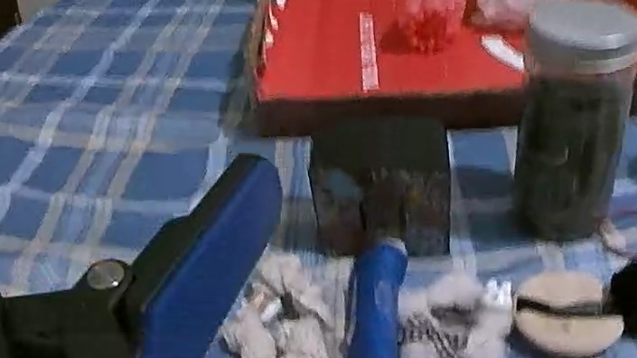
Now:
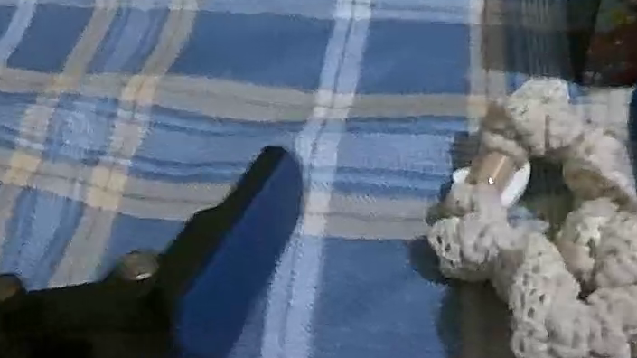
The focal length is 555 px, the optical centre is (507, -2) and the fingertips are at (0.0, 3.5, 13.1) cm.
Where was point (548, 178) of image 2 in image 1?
[295, 307]
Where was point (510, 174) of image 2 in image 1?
[267, 303]
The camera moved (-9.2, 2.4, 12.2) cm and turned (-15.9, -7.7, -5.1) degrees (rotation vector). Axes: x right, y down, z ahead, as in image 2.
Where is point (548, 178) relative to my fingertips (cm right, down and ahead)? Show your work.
Same point in image 1: (295, 307)
Lens distortion: too large to triangulate
Estimated depth ≈ 14.7 cm
Right of the camera = (x − centre x) × depth / focal length = (548 − 507) × 14.7 / 555 = 1.1 cm
Down from the camera = (y − centre y) × depth / focal length = (178 − (-2)) × 14.7 / 555 = 4.8 cm
Offset = (right, down, depth) − fingertips = (1.1, 4.8, 14.7) − (0.0, 3.5, 13.1) = (1.1, 1.3, 1.6) cm
Between the fingers? no
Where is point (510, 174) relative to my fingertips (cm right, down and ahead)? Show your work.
Same point in image 1: (267, 303)
Lens distortion: too large to triangulate
Estimated depth ≈ 13.3 cm
Right of the camera ≈ 0.1 cm
Down from the camera ≈ 4.4 cm
Offset = (right, down, depth) − fingertips = (0.1, 4.4, 13.3) − (0.0, 3.5, 13.1) = (0.1, 0.9, 0.2) cm
Between the fingers? yes
